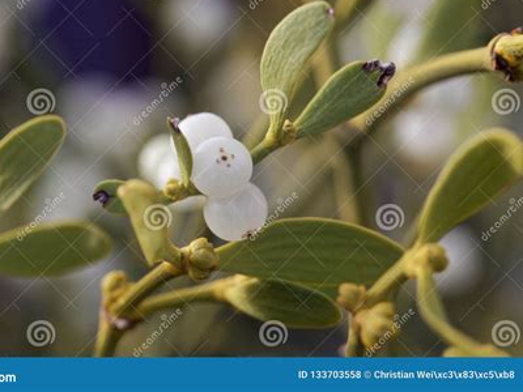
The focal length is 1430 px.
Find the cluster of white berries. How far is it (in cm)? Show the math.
Location: (212, 174)
Opposite edges: (162, 135), (260, 226)
Span in the image = √((260 − 162)² + (226 − 135)²) = 134 px
True span ≈ 1.9 cm
Distance from the camera = focal length × true span ÷ span in the image = 1430 × 1.9 ÷ 134 = 20.3 cm
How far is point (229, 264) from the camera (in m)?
0.204
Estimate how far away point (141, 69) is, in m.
0.248
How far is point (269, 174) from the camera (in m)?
0.237
